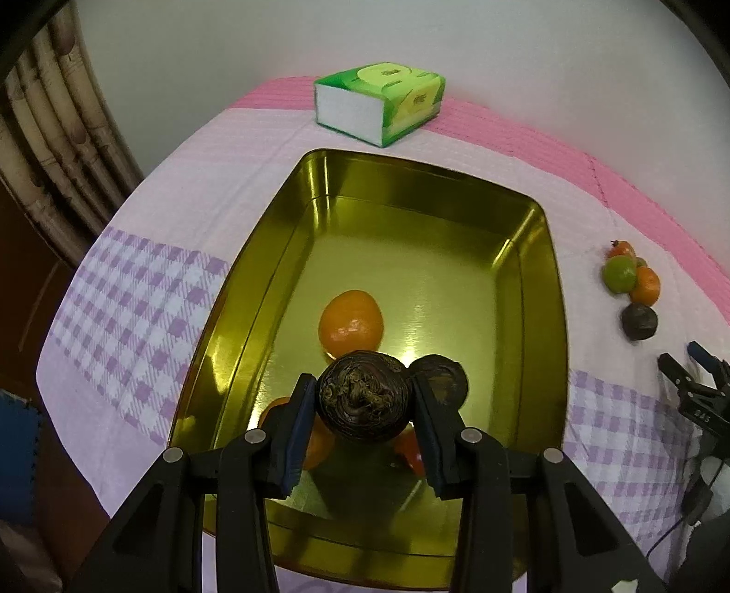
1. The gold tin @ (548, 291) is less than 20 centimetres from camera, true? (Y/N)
Y
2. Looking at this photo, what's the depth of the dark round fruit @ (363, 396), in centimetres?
9.8
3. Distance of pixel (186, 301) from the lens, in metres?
0.174
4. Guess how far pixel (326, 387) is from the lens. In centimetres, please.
10.4
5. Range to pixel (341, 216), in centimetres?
21.1
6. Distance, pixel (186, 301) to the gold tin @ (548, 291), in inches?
9.4
